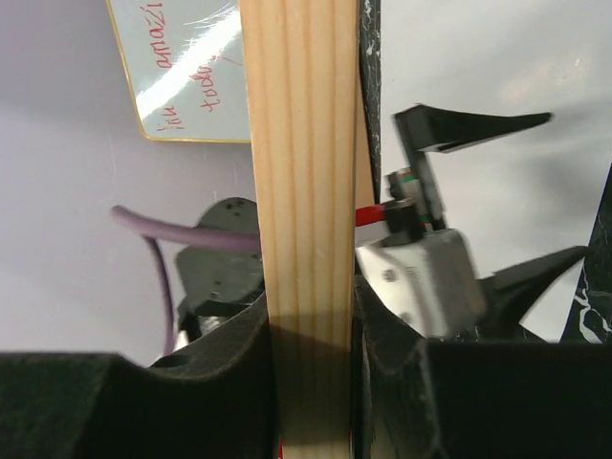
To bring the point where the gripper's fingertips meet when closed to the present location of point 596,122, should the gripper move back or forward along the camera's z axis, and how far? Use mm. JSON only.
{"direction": "forward", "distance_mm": 141}

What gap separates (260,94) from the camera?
72 millimetres

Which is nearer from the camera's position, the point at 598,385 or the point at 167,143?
the point at 598,385

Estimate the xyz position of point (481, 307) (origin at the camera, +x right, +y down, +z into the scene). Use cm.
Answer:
(7.3, 3.3, 16.7)

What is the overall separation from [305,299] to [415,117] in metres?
0.152

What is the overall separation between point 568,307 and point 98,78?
36.02 inches

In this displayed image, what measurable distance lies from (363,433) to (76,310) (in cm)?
92.9

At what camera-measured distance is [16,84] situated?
821 mm

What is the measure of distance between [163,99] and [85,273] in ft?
1.288

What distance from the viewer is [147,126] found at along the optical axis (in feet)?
2.944

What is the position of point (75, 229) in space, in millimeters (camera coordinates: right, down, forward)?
(-466, -1, 880)

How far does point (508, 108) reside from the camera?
35.7 centimetres

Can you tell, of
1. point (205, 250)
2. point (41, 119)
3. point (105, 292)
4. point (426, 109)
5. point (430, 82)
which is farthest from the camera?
point (105, 292)

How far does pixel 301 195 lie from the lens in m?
0.081

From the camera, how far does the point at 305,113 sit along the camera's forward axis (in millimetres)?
73

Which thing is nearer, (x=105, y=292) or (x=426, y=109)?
(x=426, y=109)

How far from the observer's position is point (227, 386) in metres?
0.069

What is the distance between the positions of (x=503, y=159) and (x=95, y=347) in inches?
34.69

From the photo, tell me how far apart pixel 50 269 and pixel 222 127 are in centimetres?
44.6

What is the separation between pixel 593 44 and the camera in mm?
278

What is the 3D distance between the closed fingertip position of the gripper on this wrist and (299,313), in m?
0.055

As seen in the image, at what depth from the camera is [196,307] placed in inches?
9.04

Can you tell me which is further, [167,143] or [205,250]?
[167,143]

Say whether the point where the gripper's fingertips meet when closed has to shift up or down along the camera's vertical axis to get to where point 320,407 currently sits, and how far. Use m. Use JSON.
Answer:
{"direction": "down", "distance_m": 0.027}

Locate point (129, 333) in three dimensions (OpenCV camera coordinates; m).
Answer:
(-0.381, 0.226, 0.932)

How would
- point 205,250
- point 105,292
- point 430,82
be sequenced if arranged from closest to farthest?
1. point 205,250
2. point 430,82
3. point 105,292

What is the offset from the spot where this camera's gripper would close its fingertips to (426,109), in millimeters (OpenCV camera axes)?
(58, -81, 62)
